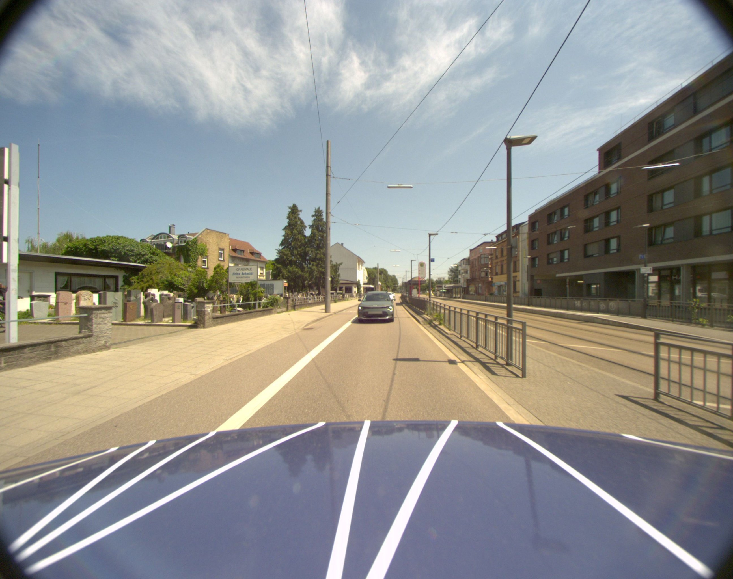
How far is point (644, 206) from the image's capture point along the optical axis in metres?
23.0

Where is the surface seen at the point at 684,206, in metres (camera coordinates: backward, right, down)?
(-19.78, 24.36, -6.57)

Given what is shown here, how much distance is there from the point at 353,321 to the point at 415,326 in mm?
3935

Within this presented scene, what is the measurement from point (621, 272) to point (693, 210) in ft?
29.6

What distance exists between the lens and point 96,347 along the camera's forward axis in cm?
598

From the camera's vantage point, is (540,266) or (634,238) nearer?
(634,238)

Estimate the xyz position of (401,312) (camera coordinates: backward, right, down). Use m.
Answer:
(-19.85, 2.58, 1.54)

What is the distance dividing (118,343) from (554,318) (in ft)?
69.4

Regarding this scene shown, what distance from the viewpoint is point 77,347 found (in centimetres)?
560

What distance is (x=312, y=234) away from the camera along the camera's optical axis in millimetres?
43056

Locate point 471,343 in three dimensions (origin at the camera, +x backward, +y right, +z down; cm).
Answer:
(-778, 313, 155)

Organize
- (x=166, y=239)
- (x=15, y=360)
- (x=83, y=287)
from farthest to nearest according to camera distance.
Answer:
(x=166, y=239) → (x=83, y=287) → (x=15, y=360)

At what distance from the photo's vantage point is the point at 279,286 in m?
17.9

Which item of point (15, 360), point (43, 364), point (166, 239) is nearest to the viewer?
point (15, 360)

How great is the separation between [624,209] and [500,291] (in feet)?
109

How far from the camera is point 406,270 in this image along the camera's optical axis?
3938cm

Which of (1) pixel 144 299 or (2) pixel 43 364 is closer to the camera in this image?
(2) pixel 43 364

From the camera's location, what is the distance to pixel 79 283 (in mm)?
15045

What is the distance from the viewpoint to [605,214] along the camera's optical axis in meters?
27.5

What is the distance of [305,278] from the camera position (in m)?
41.1

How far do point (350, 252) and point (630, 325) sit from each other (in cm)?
5670

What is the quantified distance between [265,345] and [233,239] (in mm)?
53964

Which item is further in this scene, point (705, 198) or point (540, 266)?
point (540, 266)
